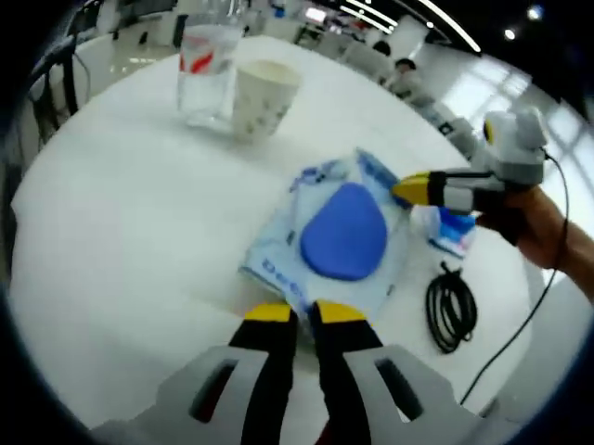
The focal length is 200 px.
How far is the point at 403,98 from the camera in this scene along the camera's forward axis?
1809mm

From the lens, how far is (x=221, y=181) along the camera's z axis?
162mm

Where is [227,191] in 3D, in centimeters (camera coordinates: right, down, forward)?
(-6.5, -2.4, 16.0)

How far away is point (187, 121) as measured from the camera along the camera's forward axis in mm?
181

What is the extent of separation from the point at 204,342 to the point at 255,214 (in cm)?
10.7

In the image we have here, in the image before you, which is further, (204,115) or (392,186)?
(392,186)

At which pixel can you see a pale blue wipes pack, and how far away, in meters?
(343,244), 0.162 meters

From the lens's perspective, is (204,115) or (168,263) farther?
(204,115)

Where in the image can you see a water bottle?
(205, 69)

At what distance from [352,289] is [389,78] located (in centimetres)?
257.1

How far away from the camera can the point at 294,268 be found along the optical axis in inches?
5.37

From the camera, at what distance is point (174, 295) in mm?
104

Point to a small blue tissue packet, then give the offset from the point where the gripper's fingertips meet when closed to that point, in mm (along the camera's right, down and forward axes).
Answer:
[454,229], offset (262, -33, 140)

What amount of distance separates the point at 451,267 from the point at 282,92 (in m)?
0.325

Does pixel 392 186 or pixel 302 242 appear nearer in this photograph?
pixel 302 242

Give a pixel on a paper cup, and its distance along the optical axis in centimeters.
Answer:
[264,98], 14.8 centimeters

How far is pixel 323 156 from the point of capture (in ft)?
0.773

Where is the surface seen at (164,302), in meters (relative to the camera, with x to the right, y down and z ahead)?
(-0.092, 0.055, 0.098)

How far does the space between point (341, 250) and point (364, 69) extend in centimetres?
233.2

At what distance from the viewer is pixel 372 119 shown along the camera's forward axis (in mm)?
396

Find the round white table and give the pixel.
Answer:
(121, 213)

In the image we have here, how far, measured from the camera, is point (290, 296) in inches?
4.67

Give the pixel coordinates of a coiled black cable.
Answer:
(452, 311)
